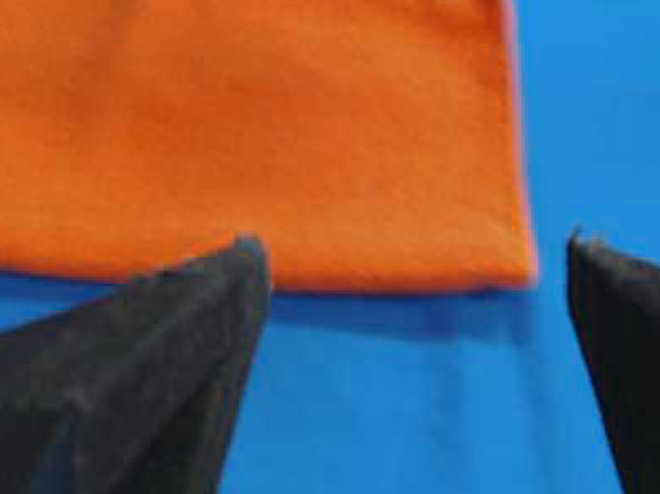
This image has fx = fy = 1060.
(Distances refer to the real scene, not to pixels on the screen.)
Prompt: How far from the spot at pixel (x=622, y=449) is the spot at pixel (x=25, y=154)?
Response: ~28.4cm.

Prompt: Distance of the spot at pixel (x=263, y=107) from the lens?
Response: ~39.5cm.

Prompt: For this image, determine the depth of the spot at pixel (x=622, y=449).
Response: ~14.1cm.

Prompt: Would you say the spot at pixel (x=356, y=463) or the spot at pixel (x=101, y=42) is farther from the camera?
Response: The spot at pixel (x=101, y=42).

